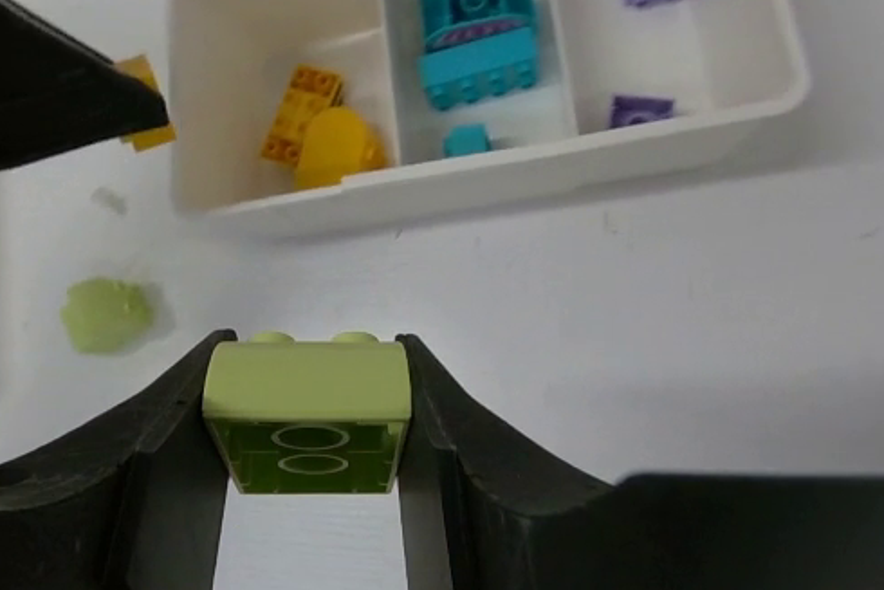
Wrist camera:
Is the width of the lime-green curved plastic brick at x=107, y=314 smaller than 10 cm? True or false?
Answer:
true
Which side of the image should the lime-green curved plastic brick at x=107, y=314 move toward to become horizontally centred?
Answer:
right
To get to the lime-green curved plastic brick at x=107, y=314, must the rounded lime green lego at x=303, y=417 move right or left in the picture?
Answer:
left
